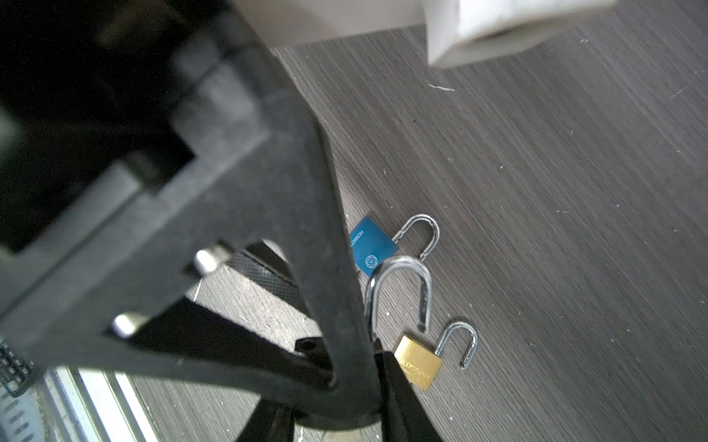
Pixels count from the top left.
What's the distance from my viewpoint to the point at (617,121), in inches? 8
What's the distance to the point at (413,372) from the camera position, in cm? 20
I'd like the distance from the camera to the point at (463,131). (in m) 0.22
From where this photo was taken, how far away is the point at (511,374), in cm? 20
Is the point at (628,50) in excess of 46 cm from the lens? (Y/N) N
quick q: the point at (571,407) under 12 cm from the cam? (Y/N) N
